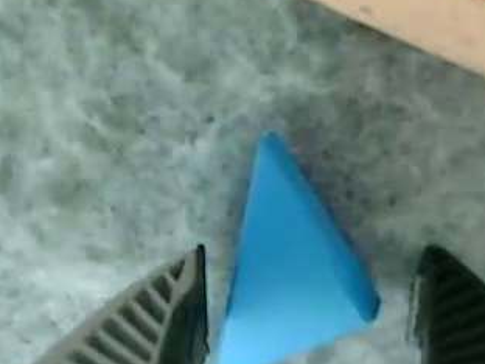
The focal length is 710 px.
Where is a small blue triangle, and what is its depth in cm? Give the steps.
Pixel: (303, 294)
Endpoints: (238, 257), (371, 284)
Size in pixels = √((371 - 238)² + (284 - 257)²) = 136 px
Real size ≈ 2.2 cm
Distance = focal length × real size / size in pixels = 710 × 2.2 / 136 = 11.5 cm
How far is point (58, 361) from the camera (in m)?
0.093
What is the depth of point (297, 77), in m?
0.107
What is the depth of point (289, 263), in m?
0.110
